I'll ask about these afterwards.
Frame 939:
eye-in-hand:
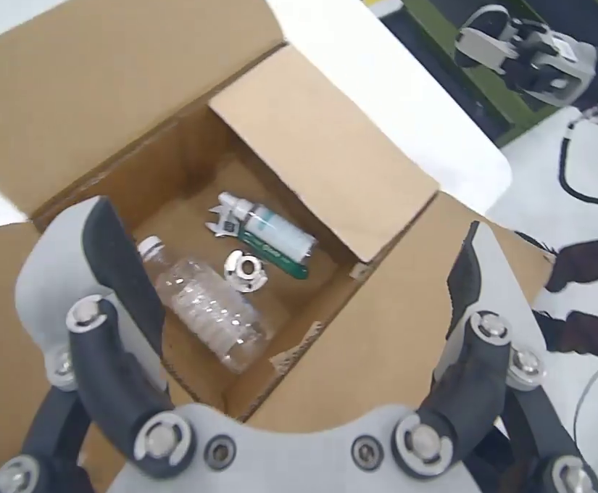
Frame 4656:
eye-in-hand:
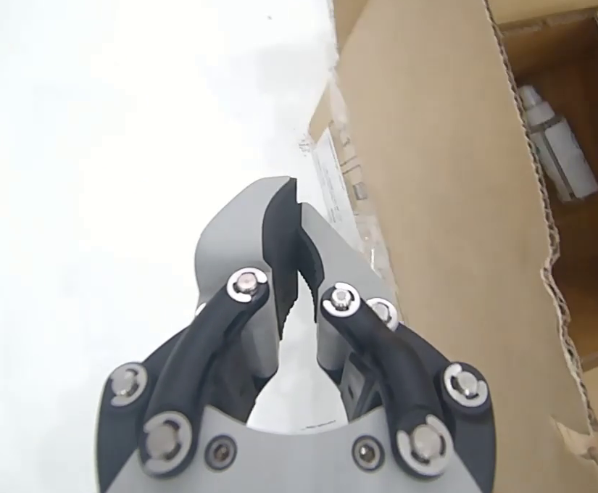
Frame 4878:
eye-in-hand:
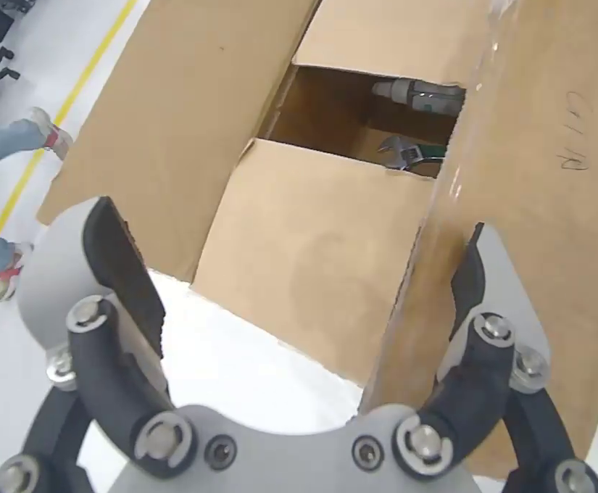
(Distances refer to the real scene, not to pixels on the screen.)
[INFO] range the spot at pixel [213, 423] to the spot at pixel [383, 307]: 0.14m
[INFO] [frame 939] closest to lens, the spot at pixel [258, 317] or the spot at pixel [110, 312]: The spot at pixel [110, 312]
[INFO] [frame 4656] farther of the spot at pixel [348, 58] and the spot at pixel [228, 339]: The spot at pixel [348, 58]
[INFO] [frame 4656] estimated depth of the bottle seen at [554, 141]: 0.34m
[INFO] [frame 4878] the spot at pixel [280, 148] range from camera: 0.25m
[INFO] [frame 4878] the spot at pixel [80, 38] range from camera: 2.03m
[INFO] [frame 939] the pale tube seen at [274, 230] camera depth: 0.44m
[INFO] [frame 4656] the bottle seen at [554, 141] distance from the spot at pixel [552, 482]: 0.34m
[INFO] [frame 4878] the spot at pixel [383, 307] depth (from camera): 0.19m
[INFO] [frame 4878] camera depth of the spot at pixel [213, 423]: 0.07m
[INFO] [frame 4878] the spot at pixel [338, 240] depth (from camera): 0.22m
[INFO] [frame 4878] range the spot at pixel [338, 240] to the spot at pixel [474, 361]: 0.14m
